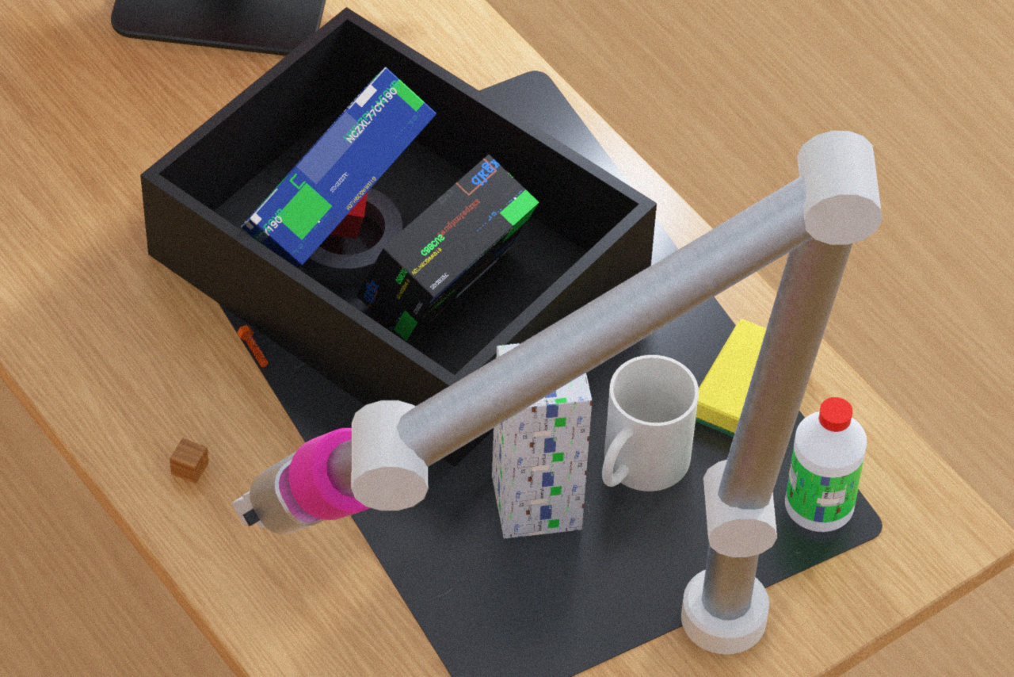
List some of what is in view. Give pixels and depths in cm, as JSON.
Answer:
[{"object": "box", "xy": [543, 462], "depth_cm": 281.2}]

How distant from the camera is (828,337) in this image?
4122 mm

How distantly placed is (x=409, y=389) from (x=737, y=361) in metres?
0.326

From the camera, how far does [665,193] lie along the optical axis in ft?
10.401

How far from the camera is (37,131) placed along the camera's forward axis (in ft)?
10.500

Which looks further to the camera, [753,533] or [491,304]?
[491,304]

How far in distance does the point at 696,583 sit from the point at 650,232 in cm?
38.2

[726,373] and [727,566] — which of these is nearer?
[727,566]

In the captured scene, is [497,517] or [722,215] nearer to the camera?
[497,517]

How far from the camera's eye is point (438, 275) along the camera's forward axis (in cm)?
295.2

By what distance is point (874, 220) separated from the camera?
236.0 centimetres

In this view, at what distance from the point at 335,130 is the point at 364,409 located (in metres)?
0.599

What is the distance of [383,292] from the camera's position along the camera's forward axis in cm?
300.0

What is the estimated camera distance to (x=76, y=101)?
3.228 m

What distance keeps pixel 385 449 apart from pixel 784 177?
1.965m

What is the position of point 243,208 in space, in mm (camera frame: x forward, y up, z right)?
(3137, 131, -266)

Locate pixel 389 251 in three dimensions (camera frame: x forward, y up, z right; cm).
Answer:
(294.8, 8.2, -11.1)

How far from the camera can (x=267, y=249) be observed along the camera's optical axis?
2.952 m
